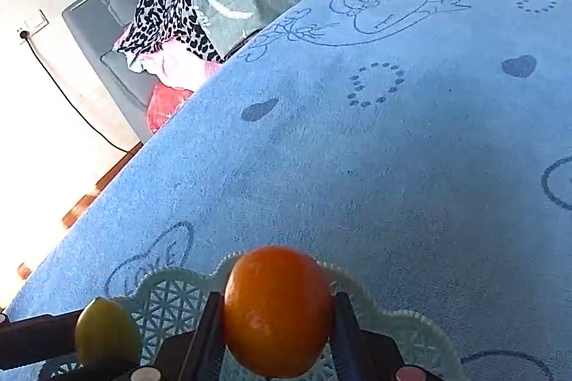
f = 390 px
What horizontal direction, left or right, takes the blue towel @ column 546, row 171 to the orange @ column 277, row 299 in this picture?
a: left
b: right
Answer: a: left
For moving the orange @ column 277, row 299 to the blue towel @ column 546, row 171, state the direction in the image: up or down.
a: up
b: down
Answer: a: up
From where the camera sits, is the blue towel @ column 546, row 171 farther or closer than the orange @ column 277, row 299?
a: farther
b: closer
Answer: a: farther
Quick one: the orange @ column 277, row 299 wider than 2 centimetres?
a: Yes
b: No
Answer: a: Yes
